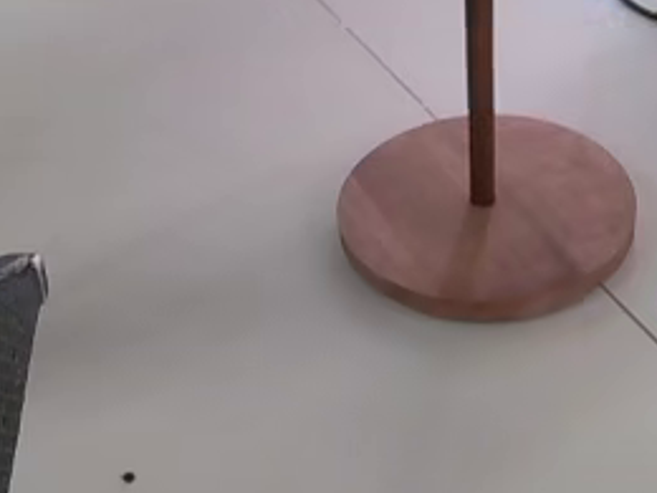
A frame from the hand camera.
Estimate the distance that separates the point at <483, 99> and the point at <367, 180>. Answer in centimeters. Digits only.
=> 12.1
Compute the depth difference, the point at <635, 31> minus the point at <483, 99>. Answer in centimeters. Digits only.
=> 20.5
What's the camera's distance to the point at <448, 410>, in centimeters? Digits only.
=> 42.4
Compared with the point at <597, 383>, is the point at <367, 180> farther from the camera?
=> yes
Checking: how far is the point at <448, 410> from the point at <509, 385>, in centimeters? Digits only.
=> 2.9
Camera distance of the point at <579, 228>, in centimeters? Digits only.
=> 48.6
